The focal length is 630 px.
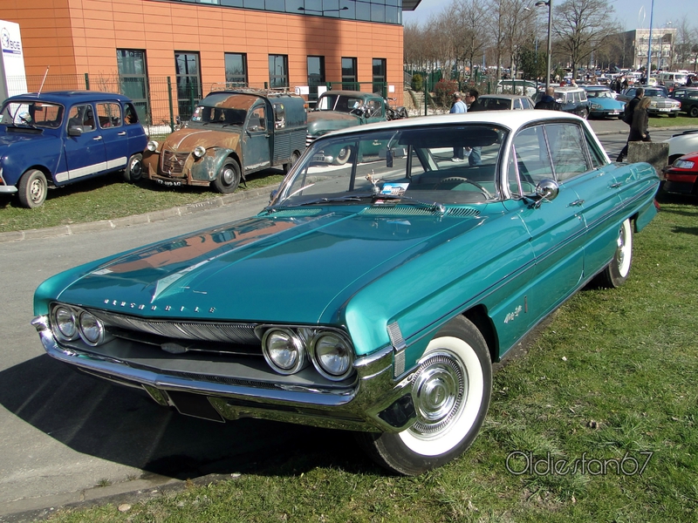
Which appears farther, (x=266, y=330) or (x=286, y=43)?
(x=286, y=43)

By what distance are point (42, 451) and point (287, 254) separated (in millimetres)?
1817

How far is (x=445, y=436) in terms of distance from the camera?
3082 millimetres

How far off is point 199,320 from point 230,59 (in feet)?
95.4

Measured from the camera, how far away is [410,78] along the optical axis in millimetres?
50344

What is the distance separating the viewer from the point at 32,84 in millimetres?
24094

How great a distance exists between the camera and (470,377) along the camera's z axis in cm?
317

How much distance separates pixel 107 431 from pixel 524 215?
280cm

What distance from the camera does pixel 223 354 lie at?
2865mm

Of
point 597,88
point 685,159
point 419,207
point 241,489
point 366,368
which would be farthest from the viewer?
point 597,88

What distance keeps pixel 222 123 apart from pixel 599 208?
401 inches

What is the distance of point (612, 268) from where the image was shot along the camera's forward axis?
18.3 feet

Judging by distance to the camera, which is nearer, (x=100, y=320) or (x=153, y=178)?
(x=100, y=320)

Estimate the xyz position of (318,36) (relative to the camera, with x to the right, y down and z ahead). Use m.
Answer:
(-1.61, -11.75, 32.84)

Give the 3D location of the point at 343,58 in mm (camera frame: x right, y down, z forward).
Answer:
(-314, -11219, 34875)

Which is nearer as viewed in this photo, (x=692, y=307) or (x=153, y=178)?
(x=692, y=307)

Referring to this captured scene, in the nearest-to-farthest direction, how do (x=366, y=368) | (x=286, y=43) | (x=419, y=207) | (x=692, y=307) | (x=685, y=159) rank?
(x=366, y=368), (x=419, y=207), (x=692, y=307), (x=685, y=159), (x=286, y=43)

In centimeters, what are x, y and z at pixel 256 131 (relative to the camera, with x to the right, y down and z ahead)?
(-198, -280, 1355)

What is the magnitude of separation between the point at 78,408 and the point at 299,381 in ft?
6.96

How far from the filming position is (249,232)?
3.85 meters

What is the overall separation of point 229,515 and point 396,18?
3837 cm

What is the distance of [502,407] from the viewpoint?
3654 mm

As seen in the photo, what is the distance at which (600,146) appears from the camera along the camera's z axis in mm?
5520
